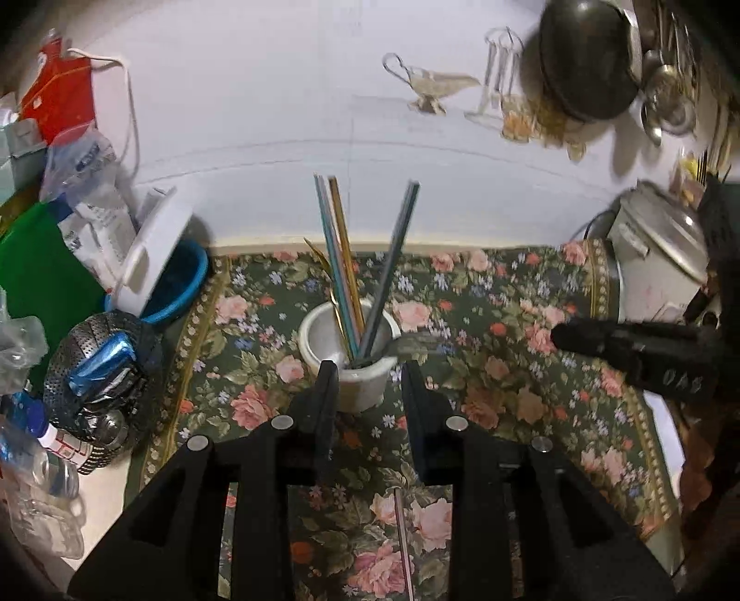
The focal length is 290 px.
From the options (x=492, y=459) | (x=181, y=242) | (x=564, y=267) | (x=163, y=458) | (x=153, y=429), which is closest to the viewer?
(x=492, y=459)

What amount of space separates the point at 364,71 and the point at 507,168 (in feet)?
0.86

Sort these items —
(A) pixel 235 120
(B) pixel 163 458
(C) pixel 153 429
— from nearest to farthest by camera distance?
1. (B) pixel 163 458
2. (C) pixel 153 429
3. (A) pixel 235 120

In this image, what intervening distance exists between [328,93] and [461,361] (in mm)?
390

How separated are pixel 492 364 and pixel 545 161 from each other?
1.137 feet

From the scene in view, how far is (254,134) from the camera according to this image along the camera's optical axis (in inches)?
12.59

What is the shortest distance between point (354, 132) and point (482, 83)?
0.20 metres

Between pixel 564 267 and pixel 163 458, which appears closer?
pixel 163 458

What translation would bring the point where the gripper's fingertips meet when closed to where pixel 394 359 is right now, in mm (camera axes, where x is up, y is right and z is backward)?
(-18, 20, -109)

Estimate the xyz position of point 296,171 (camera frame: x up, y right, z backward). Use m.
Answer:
(0.182, -0.107, -0.370)

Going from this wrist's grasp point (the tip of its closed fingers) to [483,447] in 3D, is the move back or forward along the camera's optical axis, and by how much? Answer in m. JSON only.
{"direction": "back", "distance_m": 0.064}

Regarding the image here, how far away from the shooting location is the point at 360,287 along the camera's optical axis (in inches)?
17.12

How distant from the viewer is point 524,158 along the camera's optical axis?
371 millimetres

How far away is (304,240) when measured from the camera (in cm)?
44.5

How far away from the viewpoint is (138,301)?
0.25 m

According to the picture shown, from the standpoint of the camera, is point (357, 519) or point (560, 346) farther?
point (357, 519)

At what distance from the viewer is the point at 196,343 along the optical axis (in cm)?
33.1

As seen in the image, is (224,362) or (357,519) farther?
(224,362)

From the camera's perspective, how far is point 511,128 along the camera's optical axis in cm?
33.5

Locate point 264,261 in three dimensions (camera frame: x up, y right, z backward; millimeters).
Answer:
(60, -176, -447)

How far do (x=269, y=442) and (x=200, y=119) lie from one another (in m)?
0.42

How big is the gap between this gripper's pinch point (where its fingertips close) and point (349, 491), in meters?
0.18

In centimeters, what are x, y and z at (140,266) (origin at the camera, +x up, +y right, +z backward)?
(3.4, -25.3, -23.6)

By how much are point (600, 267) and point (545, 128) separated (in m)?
0.26

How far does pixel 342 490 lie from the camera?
22.8cm

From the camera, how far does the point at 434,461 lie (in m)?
0.07

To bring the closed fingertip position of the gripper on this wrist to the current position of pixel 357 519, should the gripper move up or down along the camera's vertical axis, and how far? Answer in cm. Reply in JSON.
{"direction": "down", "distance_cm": 17.3}
